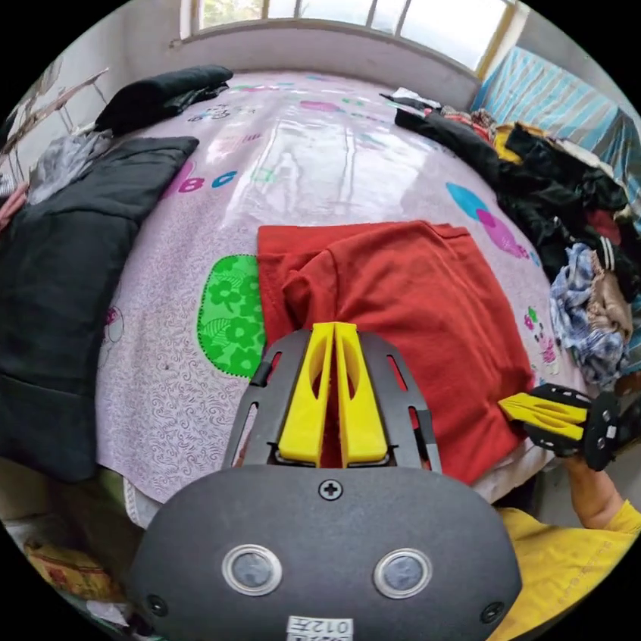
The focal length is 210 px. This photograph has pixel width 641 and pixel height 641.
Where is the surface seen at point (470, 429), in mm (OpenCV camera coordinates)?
(183, 131, 198)

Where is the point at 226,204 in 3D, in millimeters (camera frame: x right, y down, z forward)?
(-150, -186, 293)

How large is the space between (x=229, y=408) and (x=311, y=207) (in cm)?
31.0

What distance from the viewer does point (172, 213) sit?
290 mm

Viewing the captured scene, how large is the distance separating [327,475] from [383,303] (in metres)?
0.202

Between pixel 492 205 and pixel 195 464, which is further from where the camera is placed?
pixel 492 205

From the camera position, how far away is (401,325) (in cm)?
22.2

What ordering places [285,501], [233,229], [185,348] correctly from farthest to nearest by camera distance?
[233,229]
[185,348]
[285,501]

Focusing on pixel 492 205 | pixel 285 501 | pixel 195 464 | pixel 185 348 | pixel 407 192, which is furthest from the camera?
pixel 492 205

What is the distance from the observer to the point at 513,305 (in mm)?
334

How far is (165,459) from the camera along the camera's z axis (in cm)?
14.6

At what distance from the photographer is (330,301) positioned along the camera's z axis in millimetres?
217

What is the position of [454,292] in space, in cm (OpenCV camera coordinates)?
(18.3, -3.9, 25.5)

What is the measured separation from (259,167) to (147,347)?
36.7cm

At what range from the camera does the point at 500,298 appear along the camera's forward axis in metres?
0.256

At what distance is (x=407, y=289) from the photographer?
24.3 centimetres

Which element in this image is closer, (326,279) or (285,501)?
(285,501)

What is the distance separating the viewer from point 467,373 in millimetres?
212

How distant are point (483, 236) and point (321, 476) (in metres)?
0.582

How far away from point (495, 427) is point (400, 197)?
443 millimetres

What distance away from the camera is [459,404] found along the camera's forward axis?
201mm

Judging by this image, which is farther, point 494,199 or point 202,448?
point 494,199

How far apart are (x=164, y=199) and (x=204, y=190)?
0.290 ft
